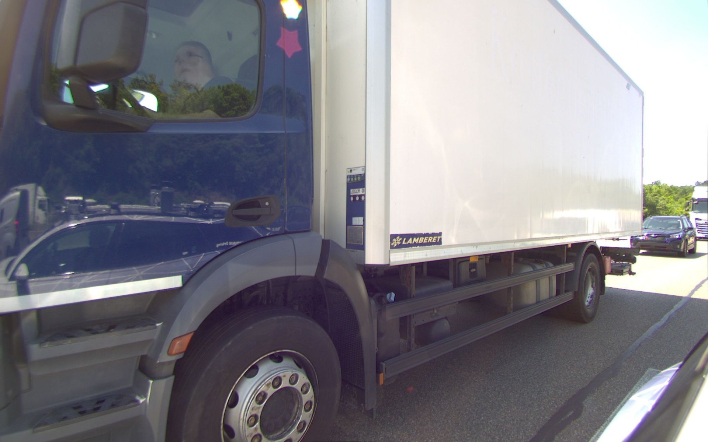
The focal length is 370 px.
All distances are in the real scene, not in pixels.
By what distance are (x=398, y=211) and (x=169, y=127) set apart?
145 centimetres

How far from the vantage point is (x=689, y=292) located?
751 centimetres

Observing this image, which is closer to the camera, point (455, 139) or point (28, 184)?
point (28, 184)

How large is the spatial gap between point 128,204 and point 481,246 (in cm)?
258

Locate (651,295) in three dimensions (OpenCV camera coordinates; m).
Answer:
(5.90, 1.47, 7.13)

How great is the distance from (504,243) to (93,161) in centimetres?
313

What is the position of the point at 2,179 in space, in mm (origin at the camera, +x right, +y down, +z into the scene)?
(-1244, -129, 1313)

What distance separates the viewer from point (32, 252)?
1.38 metres

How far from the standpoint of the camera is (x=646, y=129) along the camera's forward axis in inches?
287

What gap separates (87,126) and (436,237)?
2157mm

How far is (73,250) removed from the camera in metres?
1.45

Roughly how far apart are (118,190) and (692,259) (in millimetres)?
18361

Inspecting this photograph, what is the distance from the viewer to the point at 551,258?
5197 mm

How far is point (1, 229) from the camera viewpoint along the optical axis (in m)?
1.32

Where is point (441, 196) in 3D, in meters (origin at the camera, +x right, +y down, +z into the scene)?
(0.71, -0.15, 2.80)

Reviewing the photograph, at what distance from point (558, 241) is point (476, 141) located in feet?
6.66

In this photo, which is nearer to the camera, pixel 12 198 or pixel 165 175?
pixel 12 198

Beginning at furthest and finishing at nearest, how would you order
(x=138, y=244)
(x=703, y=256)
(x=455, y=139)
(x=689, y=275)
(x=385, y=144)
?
(x=703, y=256) > (x=689, y=275) > (x=455, y=139) > (x=385, y=144) > (x=138, y=244)

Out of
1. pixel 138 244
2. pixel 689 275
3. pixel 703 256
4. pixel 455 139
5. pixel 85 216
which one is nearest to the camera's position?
pixel 85 216

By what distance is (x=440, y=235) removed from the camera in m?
2.79

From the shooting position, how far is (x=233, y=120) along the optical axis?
6.81 ft

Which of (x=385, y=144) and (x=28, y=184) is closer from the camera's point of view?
(x=28, y=184)

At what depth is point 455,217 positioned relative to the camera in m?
2.92
